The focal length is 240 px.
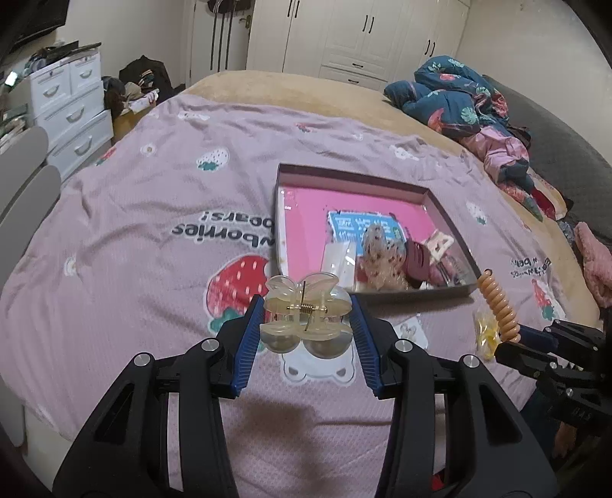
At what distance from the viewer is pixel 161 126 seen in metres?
0.44

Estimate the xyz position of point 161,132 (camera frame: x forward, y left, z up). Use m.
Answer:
(0.419, 0.329, 0.254)

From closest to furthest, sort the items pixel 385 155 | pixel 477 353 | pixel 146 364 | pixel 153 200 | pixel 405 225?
pixel 146 364, pixel 477 353, pixel 153 200, pixel 405 225, pixel 385 155

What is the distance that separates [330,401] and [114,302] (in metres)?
0.25

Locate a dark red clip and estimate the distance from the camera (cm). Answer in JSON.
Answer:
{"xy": [417, 261], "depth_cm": 28.8}

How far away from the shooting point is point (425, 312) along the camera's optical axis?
267 millimetres

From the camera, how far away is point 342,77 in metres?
2.11

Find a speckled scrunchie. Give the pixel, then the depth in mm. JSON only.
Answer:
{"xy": [383, 252], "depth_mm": 280}

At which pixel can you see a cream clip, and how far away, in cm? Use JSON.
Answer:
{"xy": [439, 241], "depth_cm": 32.8}

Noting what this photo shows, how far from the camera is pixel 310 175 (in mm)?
380

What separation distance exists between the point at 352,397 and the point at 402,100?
4.889 feet

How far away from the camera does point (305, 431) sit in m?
0.16

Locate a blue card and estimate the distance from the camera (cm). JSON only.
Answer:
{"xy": [359, 224], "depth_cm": 35.0}

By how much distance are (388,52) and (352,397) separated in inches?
115.77

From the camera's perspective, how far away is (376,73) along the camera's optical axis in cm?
205.6

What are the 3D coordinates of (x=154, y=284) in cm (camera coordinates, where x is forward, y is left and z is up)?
(21.9, 16.7, -4.4)

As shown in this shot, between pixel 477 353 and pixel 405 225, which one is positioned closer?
pixel 477 353

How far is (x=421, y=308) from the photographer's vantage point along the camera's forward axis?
27.0 centimetres

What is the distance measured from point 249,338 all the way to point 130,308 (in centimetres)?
19.6

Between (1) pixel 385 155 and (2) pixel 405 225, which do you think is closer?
(2) pixel 405 225

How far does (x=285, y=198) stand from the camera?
36.1 cm

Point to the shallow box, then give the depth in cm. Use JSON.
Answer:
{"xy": [451, 292], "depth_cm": 27.1}

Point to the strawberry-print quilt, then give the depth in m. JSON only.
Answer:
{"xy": [153, 199], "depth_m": 0.292}
